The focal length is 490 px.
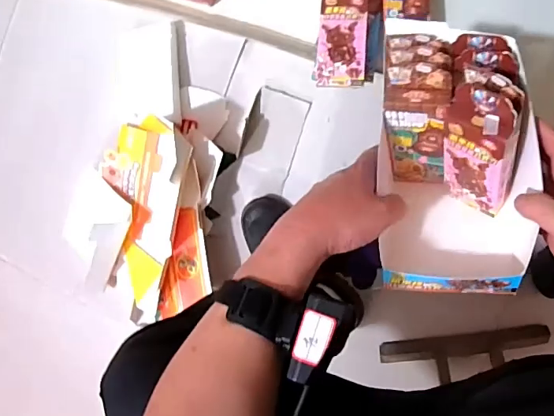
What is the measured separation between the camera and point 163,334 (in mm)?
461

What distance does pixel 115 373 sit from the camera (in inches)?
16.38

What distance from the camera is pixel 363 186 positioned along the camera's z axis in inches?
16.15

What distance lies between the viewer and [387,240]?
473 mm

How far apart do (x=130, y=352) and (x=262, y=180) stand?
1.550 ft

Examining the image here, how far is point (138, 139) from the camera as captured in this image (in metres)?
0.832

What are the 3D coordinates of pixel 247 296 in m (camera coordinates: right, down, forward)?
(-0.023, 0.063, 0.352)

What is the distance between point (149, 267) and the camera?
2.777 ft

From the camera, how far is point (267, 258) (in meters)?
0.365

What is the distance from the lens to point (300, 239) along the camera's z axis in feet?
1.205

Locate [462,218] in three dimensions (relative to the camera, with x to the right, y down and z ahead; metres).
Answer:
(0.187, 0.011, 0.466)

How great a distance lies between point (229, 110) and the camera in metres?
0.851

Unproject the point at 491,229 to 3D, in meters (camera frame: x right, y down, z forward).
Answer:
(0.213, 0.022, 0.451)
